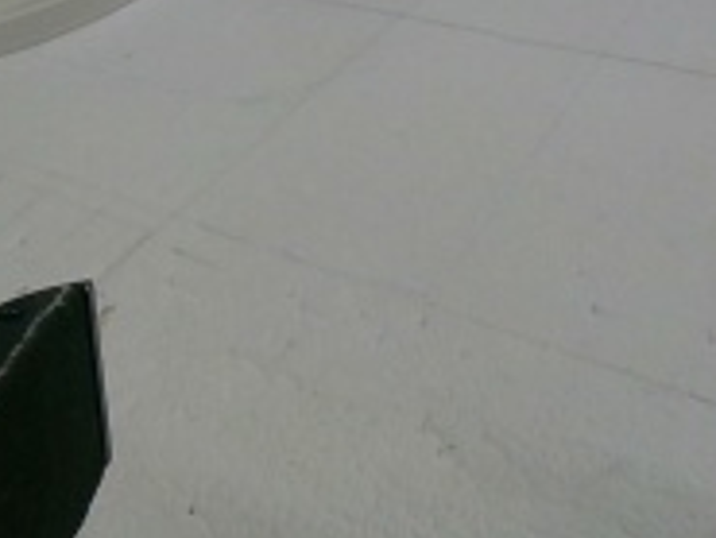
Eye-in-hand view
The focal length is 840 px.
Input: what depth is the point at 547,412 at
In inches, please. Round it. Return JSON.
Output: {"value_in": 6}
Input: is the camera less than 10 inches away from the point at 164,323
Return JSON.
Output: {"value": true}
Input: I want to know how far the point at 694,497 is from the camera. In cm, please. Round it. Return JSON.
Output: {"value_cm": 15}
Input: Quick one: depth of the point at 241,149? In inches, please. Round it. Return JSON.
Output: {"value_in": 9}
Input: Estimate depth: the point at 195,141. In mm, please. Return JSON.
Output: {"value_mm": 244}
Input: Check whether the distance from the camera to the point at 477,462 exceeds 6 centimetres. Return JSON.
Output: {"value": true}
